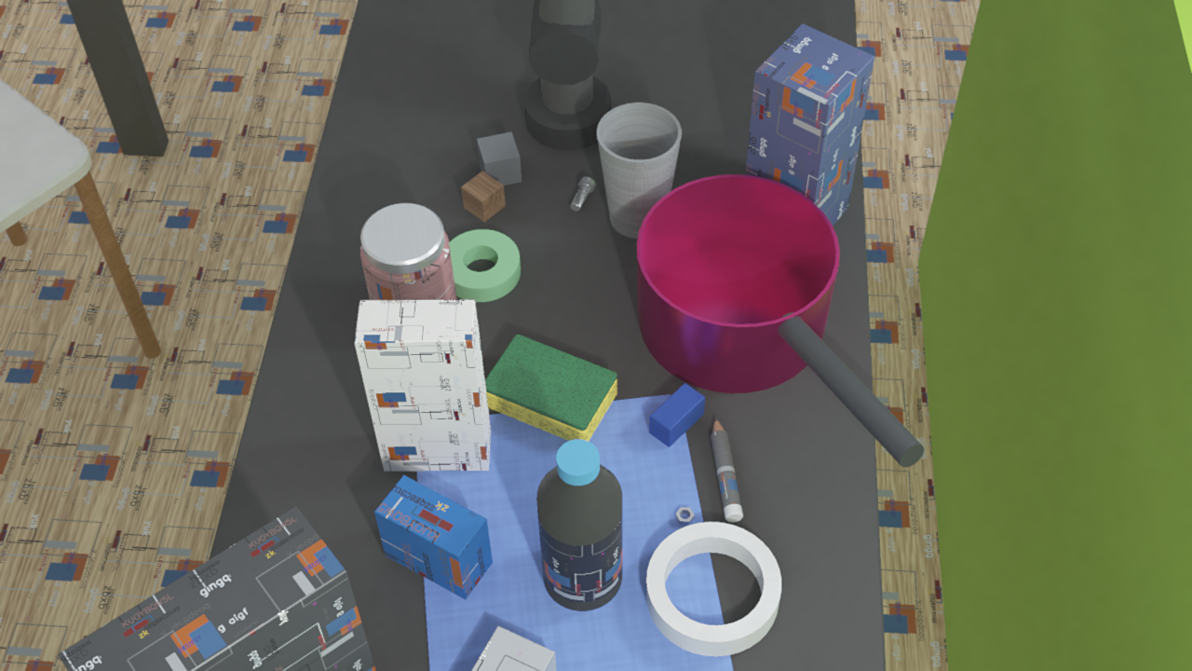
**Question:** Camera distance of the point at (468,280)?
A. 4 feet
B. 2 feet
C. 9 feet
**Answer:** A.

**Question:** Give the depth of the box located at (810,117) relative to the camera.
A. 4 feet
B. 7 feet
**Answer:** A.

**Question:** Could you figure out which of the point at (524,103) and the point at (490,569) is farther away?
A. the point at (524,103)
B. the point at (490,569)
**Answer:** A.

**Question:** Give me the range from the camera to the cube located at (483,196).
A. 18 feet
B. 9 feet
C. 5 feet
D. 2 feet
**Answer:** C.

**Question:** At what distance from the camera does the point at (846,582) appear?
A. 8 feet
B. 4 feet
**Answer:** B.

